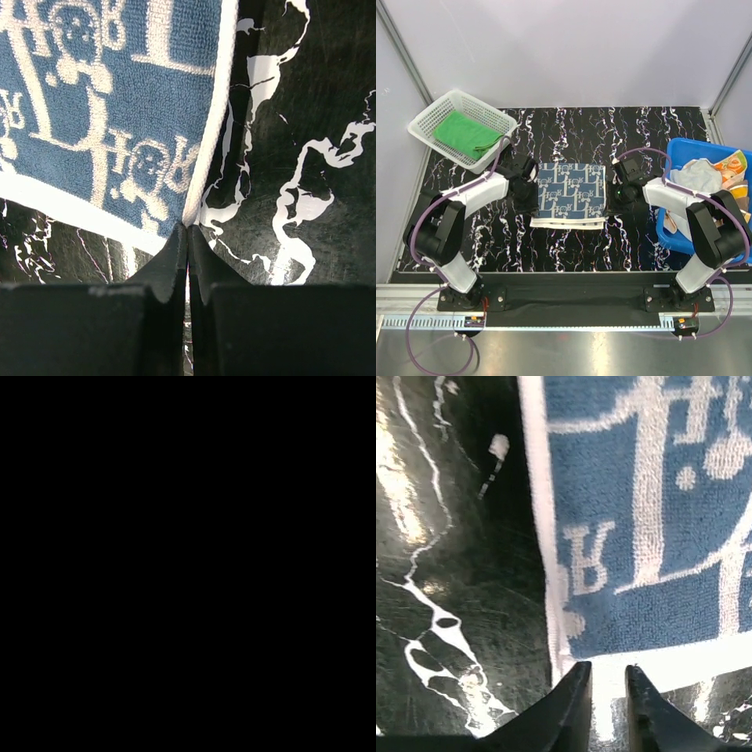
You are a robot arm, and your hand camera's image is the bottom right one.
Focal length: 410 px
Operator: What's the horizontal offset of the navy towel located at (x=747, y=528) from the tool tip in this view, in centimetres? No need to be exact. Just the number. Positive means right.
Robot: +5
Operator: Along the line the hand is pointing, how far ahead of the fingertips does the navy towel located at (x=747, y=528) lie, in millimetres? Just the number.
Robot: 40
